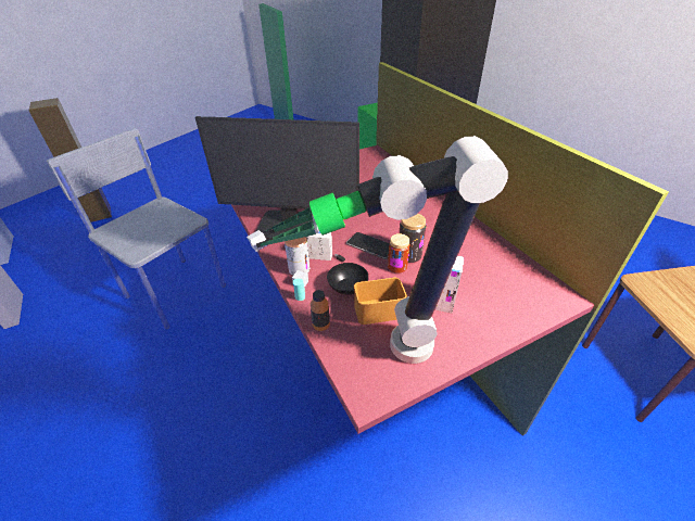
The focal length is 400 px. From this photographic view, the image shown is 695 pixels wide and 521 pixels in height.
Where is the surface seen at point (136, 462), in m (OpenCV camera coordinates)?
(-0.834, 0.800, 1.571)

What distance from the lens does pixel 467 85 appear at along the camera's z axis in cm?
203.1

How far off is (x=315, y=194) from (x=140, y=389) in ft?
4.148

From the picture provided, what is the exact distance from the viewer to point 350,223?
1442 mm

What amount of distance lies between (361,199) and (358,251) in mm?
603

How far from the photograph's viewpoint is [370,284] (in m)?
1.105

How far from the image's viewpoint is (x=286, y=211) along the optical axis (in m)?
1.398

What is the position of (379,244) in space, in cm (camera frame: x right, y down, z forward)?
(10.7, -5.3, 133.1)

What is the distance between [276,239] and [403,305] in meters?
0.383

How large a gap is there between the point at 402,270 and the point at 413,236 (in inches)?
4.45

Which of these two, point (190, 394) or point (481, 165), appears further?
point (190, 394)

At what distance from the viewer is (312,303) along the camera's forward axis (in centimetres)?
102.1

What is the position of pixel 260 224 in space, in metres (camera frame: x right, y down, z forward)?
(-0.314, -0.131, 1.429)

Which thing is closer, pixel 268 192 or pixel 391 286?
pixel 391 286

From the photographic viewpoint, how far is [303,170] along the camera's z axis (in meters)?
1.273

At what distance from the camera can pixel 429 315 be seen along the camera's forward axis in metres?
0.907

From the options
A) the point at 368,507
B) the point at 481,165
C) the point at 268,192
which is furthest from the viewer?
the point at 368,507

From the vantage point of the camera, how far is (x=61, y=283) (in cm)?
235.7

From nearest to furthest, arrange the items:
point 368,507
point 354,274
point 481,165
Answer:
point 481,165
point 354,274
point 368,507

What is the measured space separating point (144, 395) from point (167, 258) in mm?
978

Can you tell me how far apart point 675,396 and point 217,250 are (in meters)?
2.518

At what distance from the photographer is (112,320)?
2133 mm
